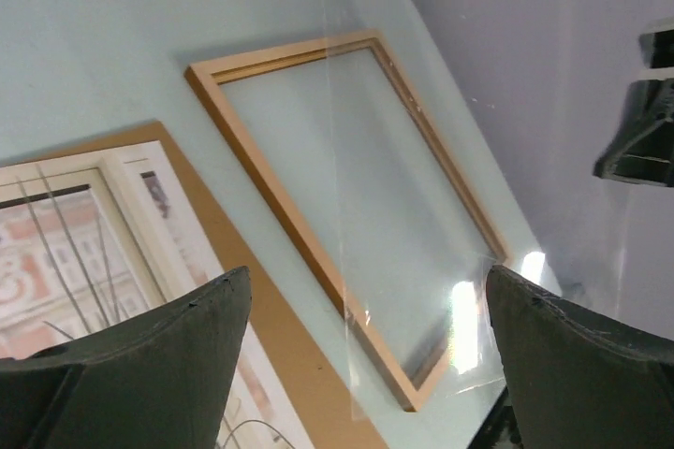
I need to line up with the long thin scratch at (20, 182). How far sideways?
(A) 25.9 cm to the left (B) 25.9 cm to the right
A
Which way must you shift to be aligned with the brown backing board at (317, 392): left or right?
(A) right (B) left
B
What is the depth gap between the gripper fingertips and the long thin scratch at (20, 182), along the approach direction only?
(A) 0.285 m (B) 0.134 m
B
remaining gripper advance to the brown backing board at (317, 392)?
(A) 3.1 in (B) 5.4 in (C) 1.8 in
C
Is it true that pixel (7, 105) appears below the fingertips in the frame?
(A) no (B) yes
A
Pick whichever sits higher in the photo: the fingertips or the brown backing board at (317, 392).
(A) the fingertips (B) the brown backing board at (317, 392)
A
